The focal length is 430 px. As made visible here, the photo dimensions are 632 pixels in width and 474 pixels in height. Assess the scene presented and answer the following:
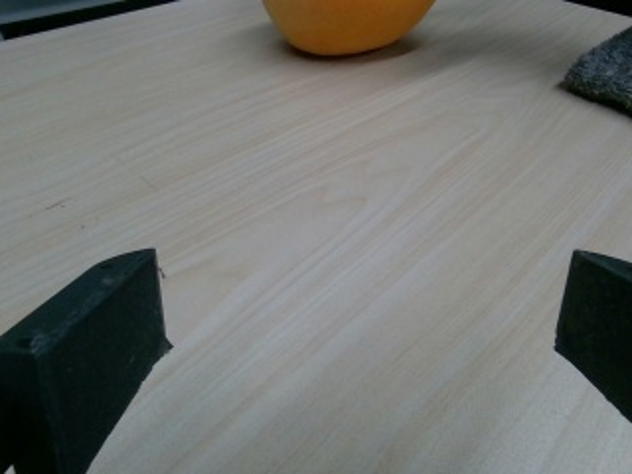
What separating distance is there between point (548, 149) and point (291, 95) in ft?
0.591

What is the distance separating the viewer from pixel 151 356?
8.4 centimetres

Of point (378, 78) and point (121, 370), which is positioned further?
point (378, 78)

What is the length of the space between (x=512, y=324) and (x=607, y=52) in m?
0.266

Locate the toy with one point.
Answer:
(348, 24)

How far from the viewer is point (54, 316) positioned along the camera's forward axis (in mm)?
63

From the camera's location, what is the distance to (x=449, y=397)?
0.509ft

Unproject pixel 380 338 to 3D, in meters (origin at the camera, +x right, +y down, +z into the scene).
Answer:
(0.026, 0.041, 0.173)

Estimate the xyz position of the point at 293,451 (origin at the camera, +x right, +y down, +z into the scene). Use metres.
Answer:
(-0.007, 0.071, 0.142)

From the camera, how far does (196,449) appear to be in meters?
0.142

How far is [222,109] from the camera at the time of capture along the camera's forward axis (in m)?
0.303

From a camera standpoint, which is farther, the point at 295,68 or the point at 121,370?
the point at 295,68

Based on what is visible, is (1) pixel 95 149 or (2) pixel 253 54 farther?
(2) pixel 253 54

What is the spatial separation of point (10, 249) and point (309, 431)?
16.6 centimetres

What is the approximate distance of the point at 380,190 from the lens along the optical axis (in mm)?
240

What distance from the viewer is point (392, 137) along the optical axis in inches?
10.98

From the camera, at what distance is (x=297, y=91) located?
1.056 feet

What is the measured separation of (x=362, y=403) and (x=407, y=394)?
0.057 feet
